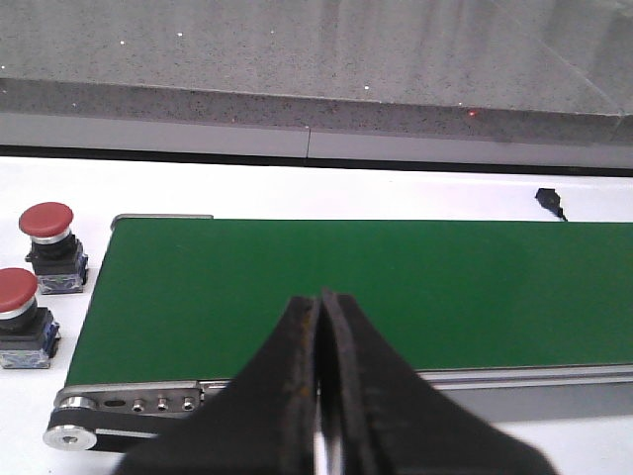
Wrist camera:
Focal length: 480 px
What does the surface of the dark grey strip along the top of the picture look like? It is dark grey with fine, lighter speckles.
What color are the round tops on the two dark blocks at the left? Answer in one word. Red
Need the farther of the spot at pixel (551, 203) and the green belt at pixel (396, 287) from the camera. The spot at pixel (551, 203)
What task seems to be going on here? A gripper seems to be positioned over an empty conveyor, perhaps ready to handle items on it.
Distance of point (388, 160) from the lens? 616 mm
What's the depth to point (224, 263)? 367 mm
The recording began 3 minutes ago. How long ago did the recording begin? 3 minutes ago
